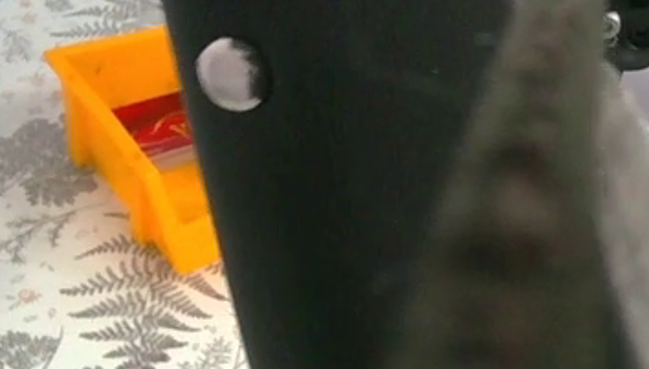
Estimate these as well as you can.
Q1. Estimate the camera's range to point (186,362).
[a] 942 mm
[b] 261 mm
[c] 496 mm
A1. c

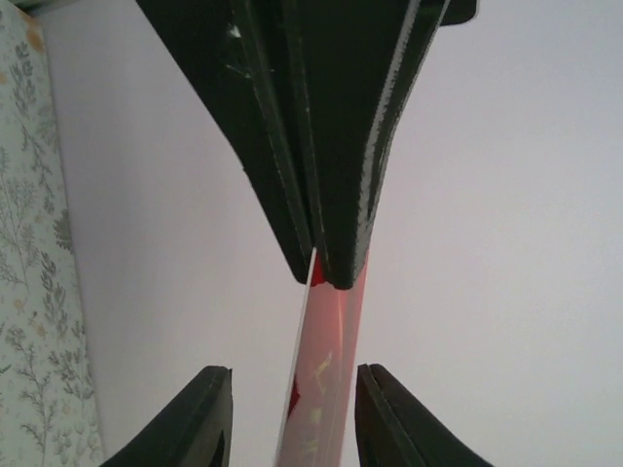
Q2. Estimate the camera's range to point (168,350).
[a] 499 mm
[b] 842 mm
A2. a

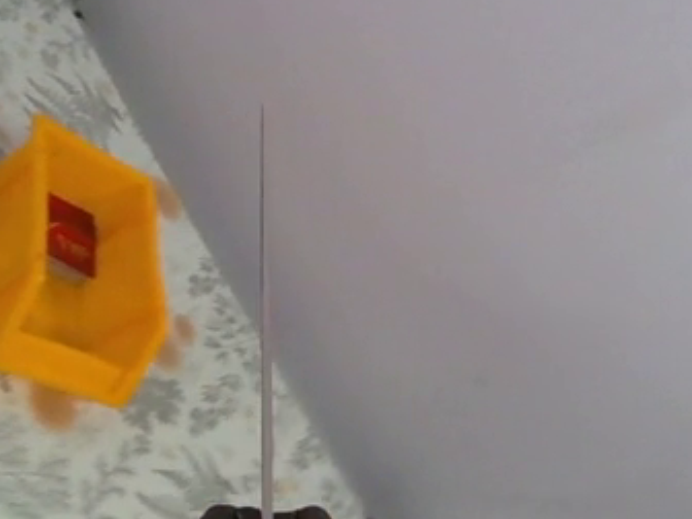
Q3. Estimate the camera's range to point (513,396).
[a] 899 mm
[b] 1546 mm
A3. a

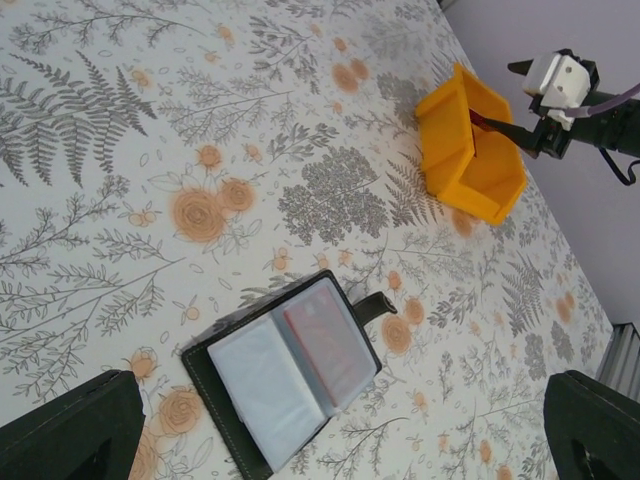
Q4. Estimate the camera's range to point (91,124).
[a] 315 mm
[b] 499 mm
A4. a

